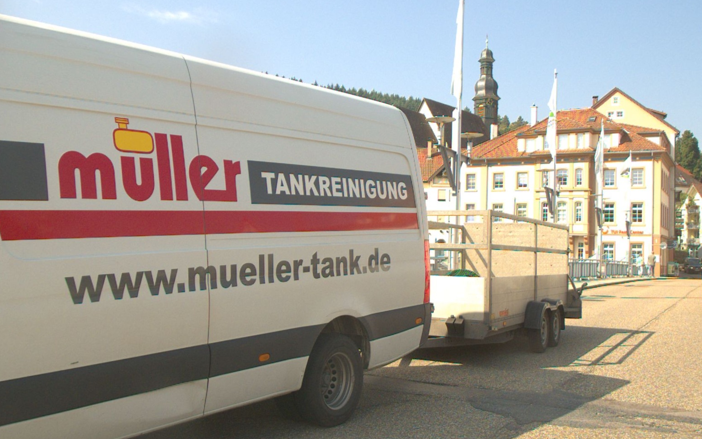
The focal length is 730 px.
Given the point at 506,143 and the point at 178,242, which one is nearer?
the point at 178,242

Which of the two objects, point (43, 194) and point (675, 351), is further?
point (675, 351)

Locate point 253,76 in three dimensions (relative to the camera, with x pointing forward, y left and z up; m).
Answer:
(5.23, 0.69, 0.97)

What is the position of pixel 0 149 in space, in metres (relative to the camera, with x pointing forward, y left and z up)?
(3.57, 1.71, 0.33)

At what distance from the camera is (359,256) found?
19.4 ft

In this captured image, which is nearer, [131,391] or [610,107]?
[131,391]

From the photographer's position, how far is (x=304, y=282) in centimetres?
538

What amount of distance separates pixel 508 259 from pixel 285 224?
8167mm

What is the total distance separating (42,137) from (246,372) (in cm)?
197

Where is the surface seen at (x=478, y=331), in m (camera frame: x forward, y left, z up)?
(8.56, -1.49, -1.25)

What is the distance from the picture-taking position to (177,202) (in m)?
4.49

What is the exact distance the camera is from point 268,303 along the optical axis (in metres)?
5.05

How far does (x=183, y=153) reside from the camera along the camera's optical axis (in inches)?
179

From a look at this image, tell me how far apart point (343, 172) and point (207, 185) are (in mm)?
1487

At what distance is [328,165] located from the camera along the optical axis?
5753 mm

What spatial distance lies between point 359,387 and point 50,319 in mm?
2919

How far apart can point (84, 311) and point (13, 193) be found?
699 mm

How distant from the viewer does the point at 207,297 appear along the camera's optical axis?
461cm

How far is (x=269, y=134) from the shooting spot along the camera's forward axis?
522 cm

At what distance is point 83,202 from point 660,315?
14.3m

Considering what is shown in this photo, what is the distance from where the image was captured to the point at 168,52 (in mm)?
4695

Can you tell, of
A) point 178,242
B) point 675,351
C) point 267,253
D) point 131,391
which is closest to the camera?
point 131,391

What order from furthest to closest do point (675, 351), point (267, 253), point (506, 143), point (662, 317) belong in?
point (506, 143)
point (662, 317)
point (675, 351)
point (267, 253)
